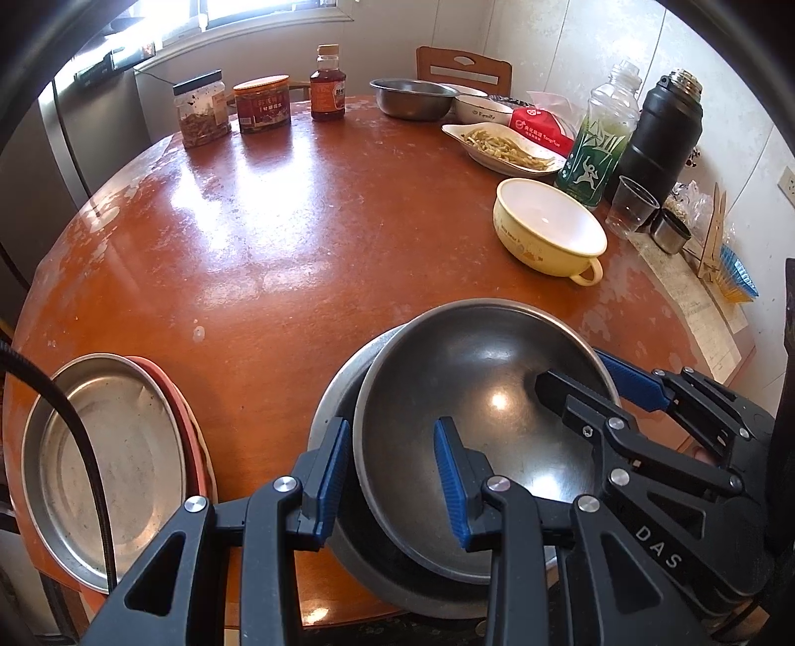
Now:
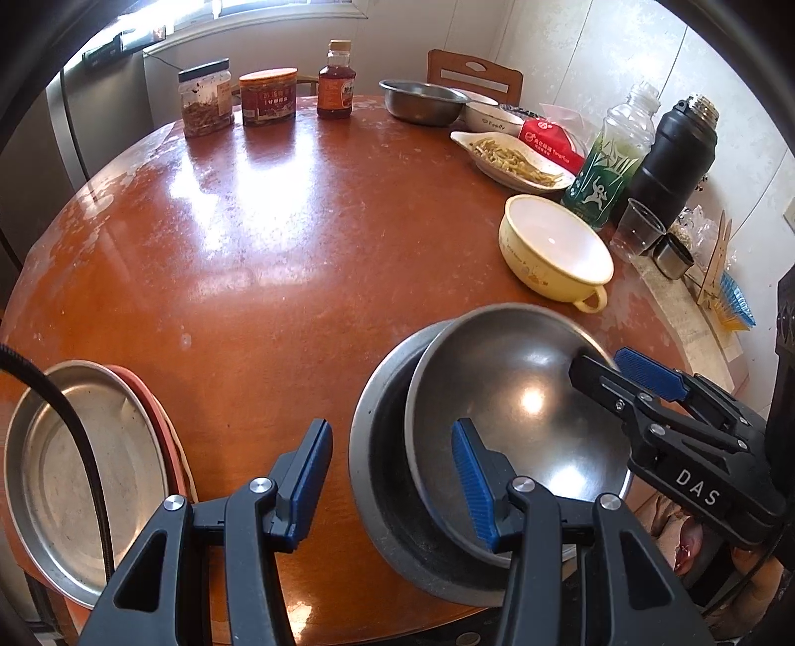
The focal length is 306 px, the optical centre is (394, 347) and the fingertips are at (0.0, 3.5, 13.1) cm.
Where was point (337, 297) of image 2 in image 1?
[341, 284]
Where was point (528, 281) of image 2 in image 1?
[524, 258]
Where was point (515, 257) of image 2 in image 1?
[509, 236]
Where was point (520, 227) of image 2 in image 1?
[514, 209]
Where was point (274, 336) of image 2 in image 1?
[282, 322]
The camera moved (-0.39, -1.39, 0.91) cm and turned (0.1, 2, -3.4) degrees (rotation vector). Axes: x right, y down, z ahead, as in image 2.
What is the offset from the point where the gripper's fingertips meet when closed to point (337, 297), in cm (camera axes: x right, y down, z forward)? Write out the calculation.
In image 1: (341, 284)
Lens distortion: too large to triangulate
Estimated depth ≈ 21.0 cm
Right of the camera ≈ -4.1 cm
Down from the camera ≈ -3.5 cm
From the fingertips = (right, down, depth) − fingertips = (-4.1, -3.5, 21.0) − (0.0, 3.5, 13.1) = (-4.1, -7.0, 7.9) cm
Between the fingers? no
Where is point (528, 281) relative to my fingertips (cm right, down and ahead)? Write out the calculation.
In image 1: (524, 258)
Lens distortion: too large to triangulate
Estimated depth ≈ 22.7 cm
Right of the camera ≈ 10.9 cm
Down from the camera ≈ -5.3 cm
From the fingertips = (right, down, depth) − fingertips = (10.9, -5.3, 22.7) − (0.0, 3.5, 13.1) = (10.9, -8.8, 9.6) cm
Between the fingers? no
